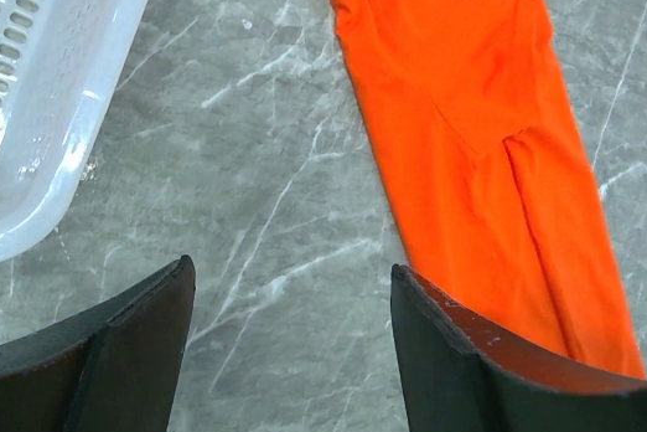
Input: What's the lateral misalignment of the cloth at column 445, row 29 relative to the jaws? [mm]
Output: right by 113
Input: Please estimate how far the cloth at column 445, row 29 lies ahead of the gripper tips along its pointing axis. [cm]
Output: 29.1
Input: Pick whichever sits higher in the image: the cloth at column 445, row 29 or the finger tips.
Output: the cloth at column 445, row 29
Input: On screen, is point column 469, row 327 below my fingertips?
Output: yes
